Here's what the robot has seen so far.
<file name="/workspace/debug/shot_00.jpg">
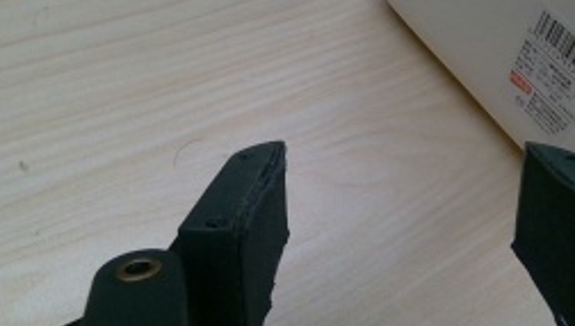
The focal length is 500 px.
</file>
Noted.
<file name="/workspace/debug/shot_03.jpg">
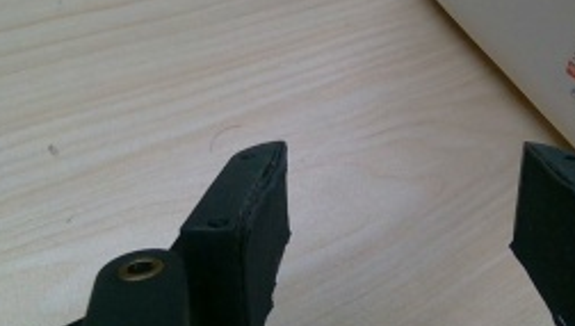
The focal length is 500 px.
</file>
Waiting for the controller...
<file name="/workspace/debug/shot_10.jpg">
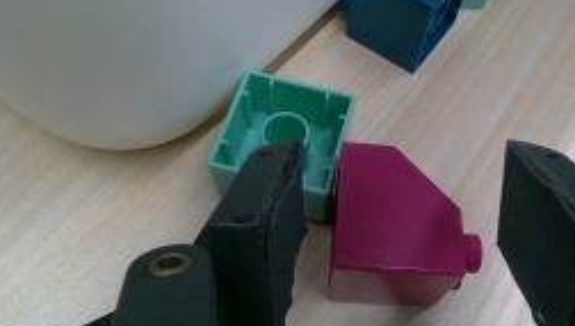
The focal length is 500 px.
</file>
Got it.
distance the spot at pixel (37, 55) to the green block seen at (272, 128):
5.7 cm.
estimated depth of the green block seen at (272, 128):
13.8 cm.
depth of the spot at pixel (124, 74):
11.4 cm.
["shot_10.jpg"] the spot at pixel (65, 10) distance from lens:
9.6 cm.
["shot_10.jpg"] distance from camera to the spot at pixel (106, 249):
14.3 cm.
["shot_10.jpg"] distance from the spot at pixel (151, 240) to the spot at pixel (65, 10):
6.8 cm.
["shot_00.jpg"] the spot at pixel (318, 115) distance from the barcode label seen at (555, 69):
9.0 cm.
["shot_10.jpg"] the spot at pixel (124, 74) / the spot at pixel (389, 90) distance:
8.6 cm.
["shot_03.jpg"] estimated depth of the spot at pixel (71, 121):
18.8 cm.
